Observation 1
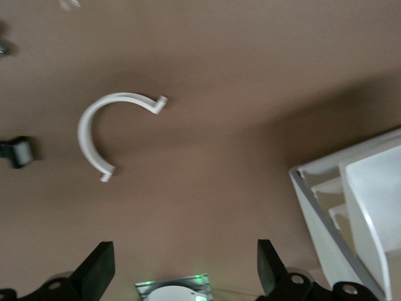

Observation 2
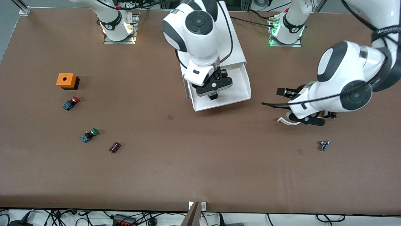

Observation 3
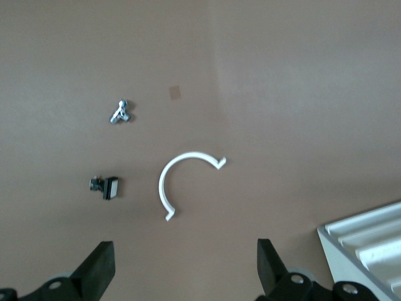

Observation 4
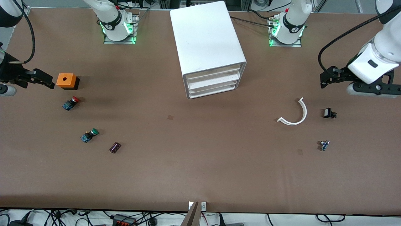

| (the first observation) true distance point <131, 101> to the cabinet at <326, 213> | 35 centimeters |
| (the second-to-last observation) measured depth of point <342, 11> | 53 centimeters |
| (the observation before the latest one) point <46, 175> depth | 59 centimeters |
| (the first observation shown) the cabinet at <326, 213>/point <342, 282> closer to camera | point <342, 282> |
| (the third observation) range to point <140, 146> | 57 centimeters |
